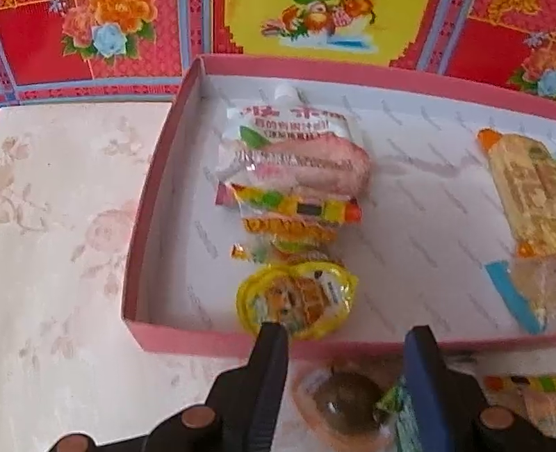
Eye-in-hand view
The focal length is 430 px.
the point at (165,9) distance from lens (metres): 0.217
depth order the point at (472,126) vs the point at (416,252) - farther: point at (472,126)
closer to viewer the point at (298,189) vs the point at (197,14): point at (298,189)
